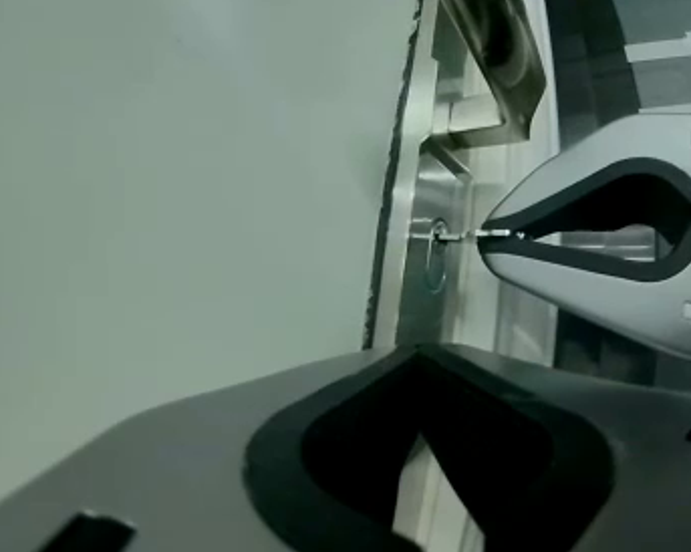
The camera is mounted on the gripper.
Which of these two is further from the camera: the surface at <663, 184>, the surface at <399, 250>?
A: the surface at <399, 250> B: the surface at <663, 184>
A: the surface at <399, 250>
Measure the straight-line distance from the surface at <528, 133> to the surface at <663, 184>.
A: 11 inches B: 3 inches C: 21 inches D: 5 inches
B: 3 inches
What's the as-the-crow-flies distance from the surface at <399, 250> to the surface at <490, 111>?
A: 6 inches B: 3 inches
B: 3 inches
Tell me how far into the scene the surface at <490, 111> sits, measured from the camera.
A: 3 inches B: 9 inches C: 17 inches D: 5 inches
D: 5 inches
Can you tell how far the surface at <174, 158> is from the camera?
3 inches.
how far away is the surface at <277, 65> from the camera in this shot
3 inches.
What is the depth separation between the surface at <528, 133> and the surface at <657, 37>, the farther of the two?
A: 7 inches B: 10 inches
A: 7 inches
